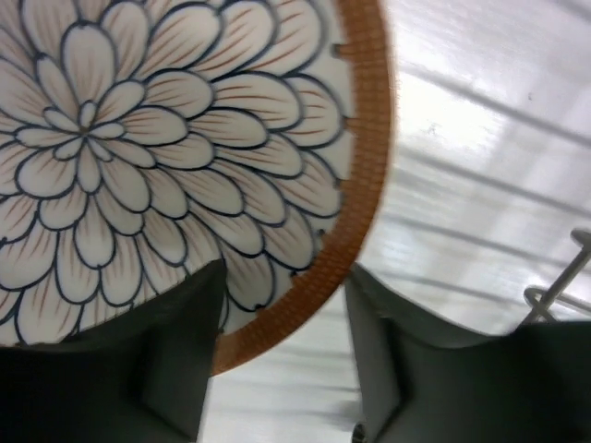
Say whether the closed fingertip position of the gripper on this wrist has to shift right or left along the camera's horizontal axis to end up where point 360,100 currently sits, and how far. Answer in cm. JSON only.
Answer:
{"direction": "right", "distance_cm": 2.9}

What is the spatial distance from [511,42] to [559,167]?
6.3 cm

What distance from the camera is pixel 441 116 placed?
0.14 meters

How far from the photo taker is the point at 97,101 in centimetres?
12.6

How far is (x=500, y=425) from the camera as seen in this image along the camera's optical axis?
0.04 meters

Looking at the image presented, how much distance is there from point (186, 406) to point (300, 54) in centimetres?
11.6

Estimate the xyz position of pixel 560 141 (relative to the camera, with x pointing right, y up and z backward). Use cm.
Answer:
(11.2, 3.5, -15.4)

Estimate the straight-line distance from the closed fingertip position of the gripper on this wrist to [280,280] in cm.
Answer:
1.4

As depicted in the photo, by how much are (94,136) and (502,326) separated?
0.23 m

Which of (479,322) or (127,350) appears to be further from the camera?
(479,322)

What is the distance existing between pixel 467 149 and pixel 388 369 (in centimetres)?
11.0

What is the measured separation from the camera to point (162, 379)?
7.9 cm

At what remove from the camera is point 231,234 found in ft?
0.51

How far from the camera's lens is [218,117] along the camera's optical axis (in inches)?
5.27

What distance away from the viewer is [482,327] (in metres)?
0.21

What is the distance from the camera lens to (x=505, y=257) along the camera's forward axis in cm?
18.3

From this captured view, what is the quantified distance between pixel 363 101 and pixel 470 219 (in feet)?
0.26

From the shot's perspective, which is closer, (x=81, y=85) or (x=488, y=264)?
(x=81, y=85)

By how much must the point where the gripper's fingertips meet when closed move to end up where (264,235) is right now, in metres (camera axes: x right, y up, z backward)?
(-0.008, 0.013, -0.006)

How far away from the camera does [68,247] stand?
0.15 meters

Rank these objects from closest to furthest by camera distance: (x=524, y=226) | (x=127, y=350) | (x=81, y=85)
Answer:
(x=127, y=350) < (x=81, y=85) < (x=524, y=226)

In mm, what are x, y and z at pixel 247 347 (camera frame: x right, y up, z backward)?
(-23, -57, -163)

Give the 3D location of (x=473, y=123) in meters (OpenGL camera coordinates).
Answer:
(0.071, 0.040, -0.146)

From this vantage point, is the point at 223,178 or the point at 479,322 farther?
the point at 479,322

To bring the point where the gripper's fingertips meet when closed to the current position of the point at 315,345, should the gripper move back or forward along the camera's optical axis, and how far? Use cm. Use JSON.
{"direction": "forward", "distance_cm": 5.0}

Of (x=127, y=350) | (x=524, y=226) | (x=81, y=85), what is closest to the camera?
(x=127, y=350)
